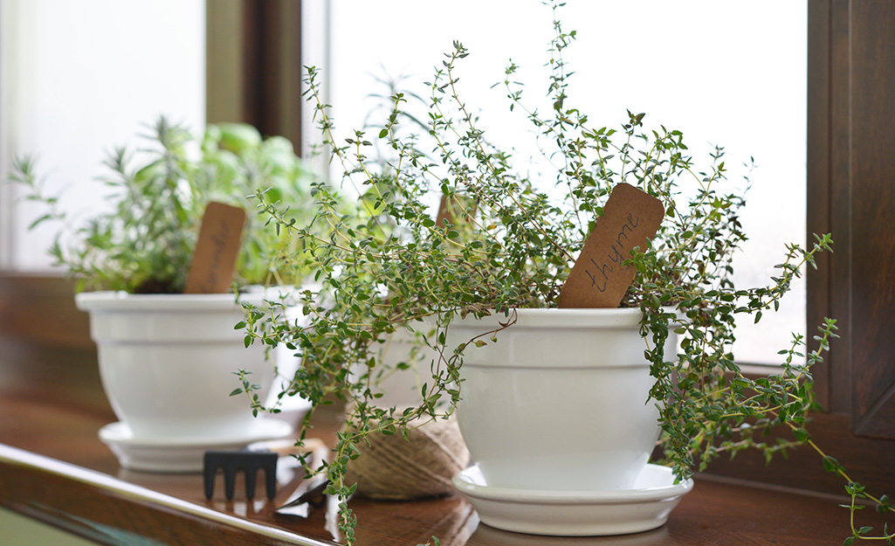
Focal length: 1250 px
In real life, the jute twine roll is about 0.078 m long.
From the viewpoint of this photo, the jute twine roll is 0.794 m away.
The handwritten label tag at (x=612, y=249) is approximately 0.031 m in width.
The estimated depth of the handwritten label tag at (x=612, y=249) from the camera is 0.676 m.
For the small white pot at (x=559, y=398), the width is 0.110 m.
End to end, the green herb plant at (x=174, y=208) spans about 0.230 m.
